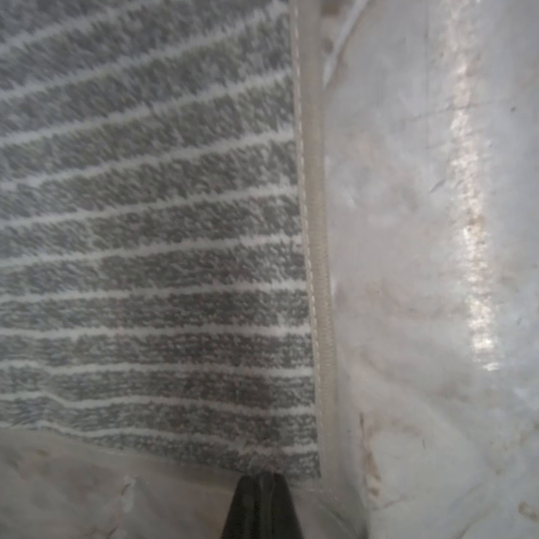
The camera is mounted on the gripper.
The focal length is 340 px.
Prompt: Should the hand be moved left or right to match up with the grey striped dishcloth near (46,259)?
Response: To bring the tool in line with the grey striped dishcloth near (46,259), nudge it left.

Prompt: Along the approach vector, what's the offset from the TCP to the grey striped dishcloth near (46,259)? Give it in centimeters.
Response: Measured along the approach axis, the fingertips are short of the grey striped dishcloth near (46,259) by 4.7 cm.

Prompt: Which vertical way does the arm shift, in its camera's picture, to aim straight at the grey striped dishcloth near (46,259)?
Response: As shown by the wrist cam, the gripper reaches the grey striped dishcloth near (46,259) in aim by moving up.

